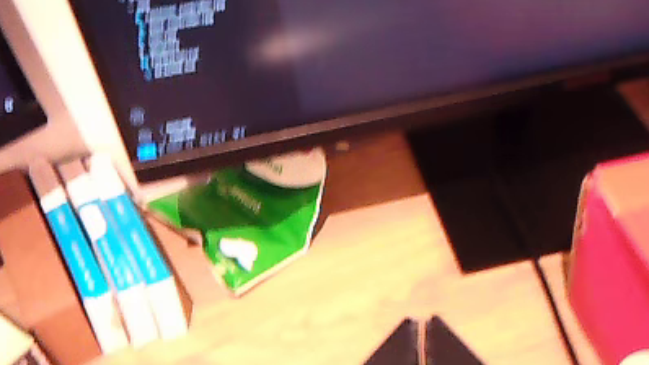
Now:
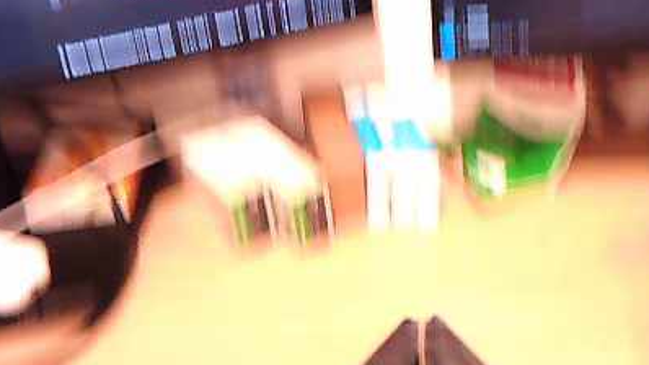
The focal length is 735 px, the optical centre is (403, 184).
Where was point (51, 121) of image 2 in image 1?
out of view
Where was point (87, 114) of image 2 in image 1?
out of view
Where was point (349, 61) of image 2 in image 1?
[34, 143]
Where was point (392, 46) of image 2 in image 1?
[84, 119]
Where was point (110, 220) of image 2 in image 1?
out of view
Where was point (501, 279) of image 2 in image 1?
out of view
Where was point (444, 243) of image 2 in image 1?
out of view
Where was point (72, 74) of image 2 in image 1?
out of view
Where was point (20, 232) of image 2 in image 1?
out of view
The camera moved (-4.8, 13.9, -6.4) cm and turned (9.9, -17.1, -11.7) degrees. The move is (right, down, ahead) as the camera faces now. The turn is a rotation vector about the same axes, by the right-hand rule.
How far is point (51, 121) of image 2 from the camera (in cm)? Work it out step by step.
Match in image 1: out of view, so can't triangulate
Estimated depth ≈ 61.2 cm
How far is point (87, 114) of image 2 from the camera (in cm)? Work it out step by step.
Match in image 1: out of view, so can't triangulate
Estimated depth ≈ 61.0 cm
